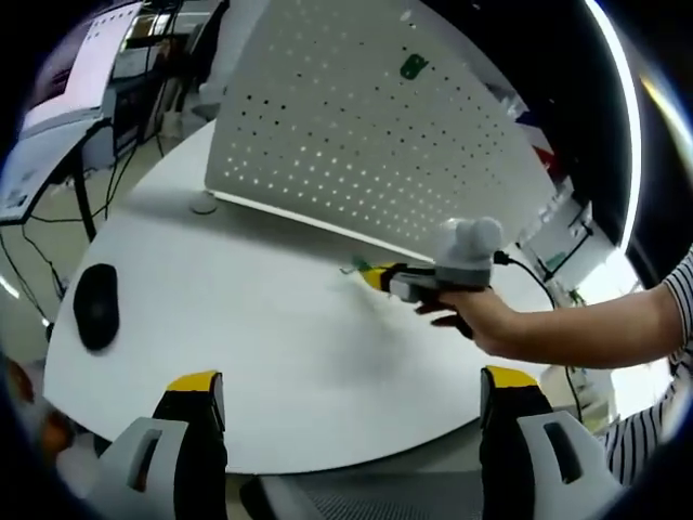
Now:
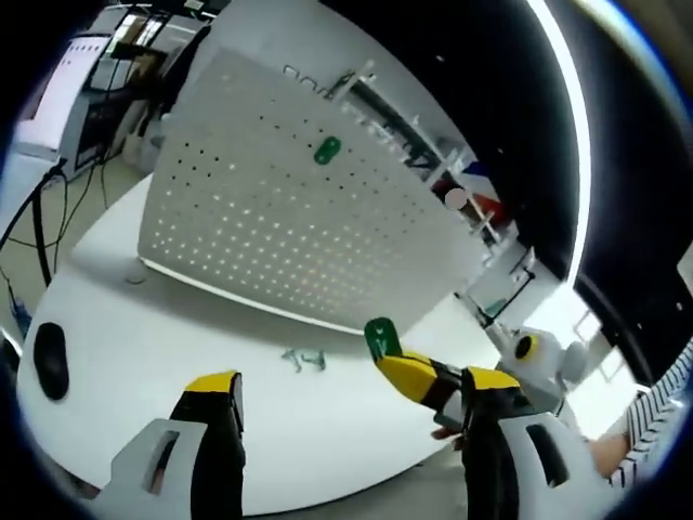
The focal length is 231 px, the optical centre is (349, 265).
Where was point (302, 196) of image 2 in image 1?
[391, 110]
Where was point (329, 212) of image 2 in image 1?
[418, 127]
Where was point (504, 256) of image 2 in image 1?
[559, 212]
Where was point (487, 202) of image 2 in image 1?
[542, 153]
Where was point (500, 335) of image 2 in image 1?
[557, 294]
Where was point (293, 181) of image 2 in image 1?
[381, 94]
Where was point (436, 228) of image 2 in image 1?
[515, 153]
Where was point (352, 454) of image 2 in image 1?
[441, 389]
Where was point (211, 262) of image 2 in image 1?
[292, 184]
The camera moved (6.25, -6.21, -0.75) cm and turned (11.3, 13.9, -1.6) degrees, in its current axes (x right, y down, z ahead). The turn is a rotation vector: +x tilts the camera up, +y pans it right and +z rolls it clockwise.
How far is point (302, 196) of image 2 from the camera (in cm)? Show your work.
In image 1: (391, 110)
Lens distortion: too large to triangulate
Estimated depth ~ 32.5 cm
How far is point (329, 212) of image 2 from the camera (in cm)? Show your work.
In image 1: (418, 127)
Lens distortion: too large to triangulate
Estimated depth ~ 35.6 cm
